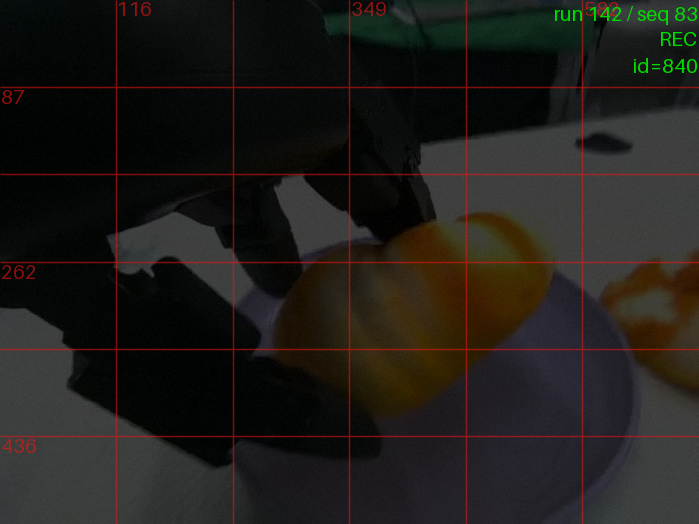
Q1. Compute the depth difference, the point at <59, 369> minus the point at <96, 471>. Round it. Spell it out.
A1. Five centimetres.

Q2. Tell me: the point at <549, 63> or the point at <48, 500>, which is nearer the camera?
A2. The point at <48, 500>.

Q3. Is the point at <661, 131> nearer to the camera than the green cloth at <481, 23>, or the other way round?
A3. The point at <661, 131>.

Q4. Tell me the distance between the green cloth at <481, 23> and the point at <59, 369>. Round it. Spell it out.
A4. Seventy-eight centimetres.

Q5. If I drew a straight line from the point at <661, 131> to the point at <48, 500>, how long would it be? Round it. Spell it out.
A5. Sixty-five centimetres.

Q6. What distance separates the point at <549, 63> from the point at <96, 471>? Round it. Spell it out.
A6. Eighty-eight centimetres.

